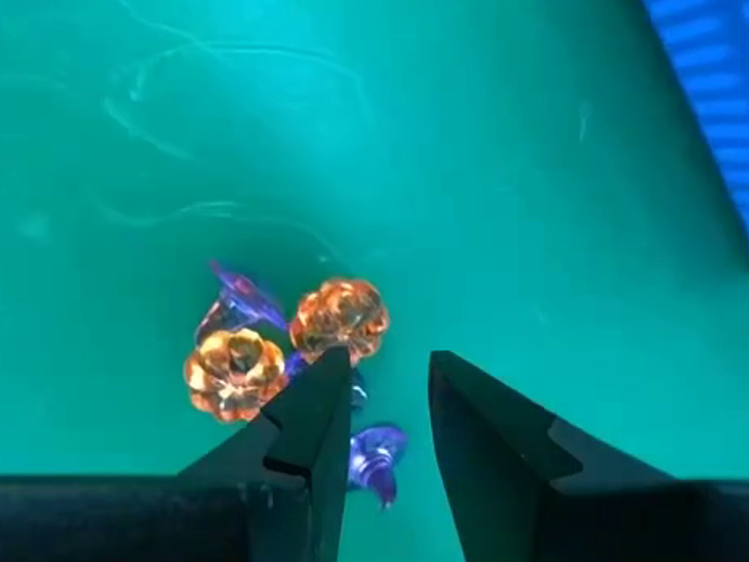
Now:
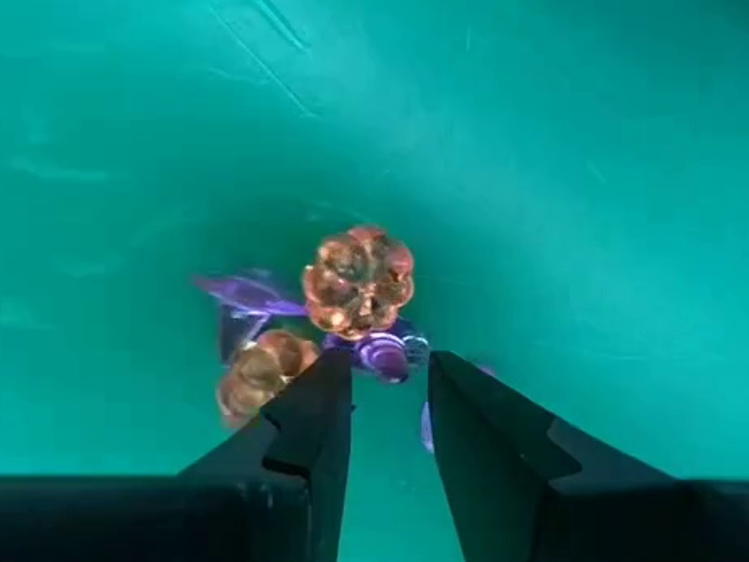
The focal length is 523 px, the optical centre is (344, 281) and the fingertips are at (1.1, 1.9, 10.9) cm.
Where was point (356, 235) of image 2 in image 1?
[354, 286]
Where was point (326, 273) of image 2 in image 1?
[320, 306]
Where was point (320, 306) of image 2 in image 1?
[305, 328]
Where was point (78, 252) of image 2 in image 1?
[122, 202]
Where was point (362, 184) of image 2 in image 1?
[367, 250]
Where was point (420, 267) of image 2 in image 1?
[392, 327]
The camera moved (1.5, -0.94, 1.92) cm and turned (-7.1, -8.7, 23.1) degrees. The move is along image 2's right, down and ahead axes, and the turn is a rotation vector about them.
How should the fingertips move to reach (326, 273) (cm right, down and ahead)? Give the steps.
In image 1: (320, 306)
Lens distortion: small
Corrected for the turn = (320, 306) rotated by (7.1, 8.7, -23.1) degrees = (396, 234)
Shift in x = 396 - 326 = 70 px
Pixels from centre = 396 - 344 = 52 px
Depth = (focal length · move right - pixels from centre · move ahead) / shift = (523 · 1.5 - 52 · 1.92) / 70 = (784.5 - 99.84) / 70 = 684.66 / 70 = 9.8 cm
Right of the camera = (x - centre x) · depth / focal length = (326 - 344) · 9.8 / 523 = -0.3 cm
Down from the camera = (y - centre y) · depth / focal length = (273 - 281) · 9.8 / 523 = -0.1 cm
Offset = (right, down, depth) - fingertips = (-0.3, -0.1, 9.8) - (1.1, 1.9, 10.9) = (-1.4, -2.0, -1.1) cm
Would the fingertips close on that exact spot? no
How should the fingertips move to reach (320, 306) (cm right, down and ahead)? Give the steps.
In image 1: (305, 328)
Lens distortion: small
Corrected for the turn = (305, 328) rotated by (7.1, 8.7, -23.1) degrees = (391, 260)
Shift in x = 391 - 320 = 71 px
Pixels from centre = 391 - 344 = 47 px
Depth = (focal length · move right - pixels from centre · move ahead) / shift = (523 · 1.5 - 47 · 1.92) / 71 = (784.5 - 90.24) / 71 = 694.26 / 71 = 9.8 cm
Right of the camera = (x - centre x) · depth / focal length = (320 - 344) · 9.8 / 523 = -0.4 cm
Down from the camera = (y - centre y) · depth / focal length = (306 - 281) · 9.8 / 523 = 0.5 cm
Offset = (right, down, depth) - fingertips = (-0.4, 0.5, 9.8) - (1.1, 1.9, 10.9) = (-1.5, -1.4, -1.1) cm
Would the fingertips close on that exact spot? maybe
